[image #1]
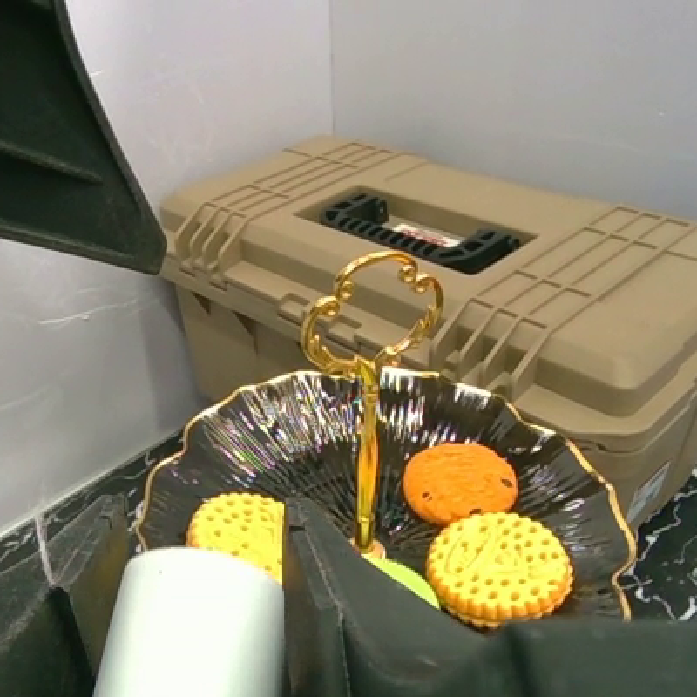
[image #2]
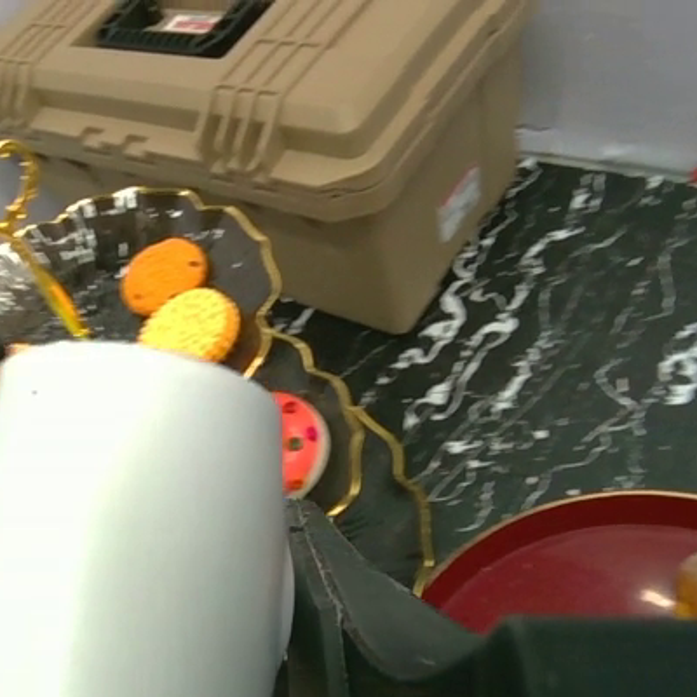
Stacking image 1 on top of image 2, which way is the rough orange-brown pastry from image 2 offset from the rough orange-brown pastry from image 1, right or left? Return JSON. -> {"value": "left"}
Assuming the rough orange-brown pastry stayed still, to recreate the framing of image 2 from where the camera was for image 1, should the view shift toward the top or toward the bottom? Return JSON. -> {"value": "toward the bottom"}
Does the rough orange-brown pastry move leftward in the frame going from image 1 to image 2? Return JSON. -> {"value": "yes"}
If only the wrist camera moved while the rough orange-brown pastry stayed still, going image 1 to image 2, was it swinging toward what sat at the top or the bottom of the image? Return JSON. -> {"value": "the bottom"}
